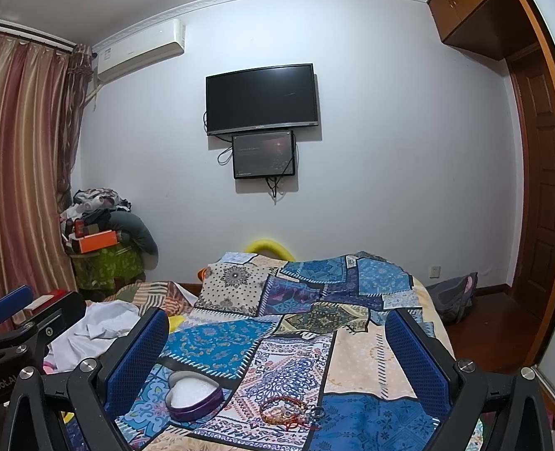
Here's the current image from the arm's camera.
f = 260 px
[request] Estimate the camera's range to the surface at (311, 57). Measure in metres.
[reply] 1.472m.
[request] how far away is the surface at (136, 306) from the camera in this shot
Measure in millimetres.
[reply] 1042mm.
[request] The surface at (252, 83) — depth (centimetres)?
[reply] 149.2cm.
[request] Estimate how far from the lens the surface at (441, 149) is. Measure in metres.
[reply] 1.464m.
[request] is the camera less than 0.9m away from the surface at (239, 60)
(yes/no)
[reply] No.
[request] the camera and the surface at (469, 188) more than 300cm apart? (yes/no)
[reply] No.
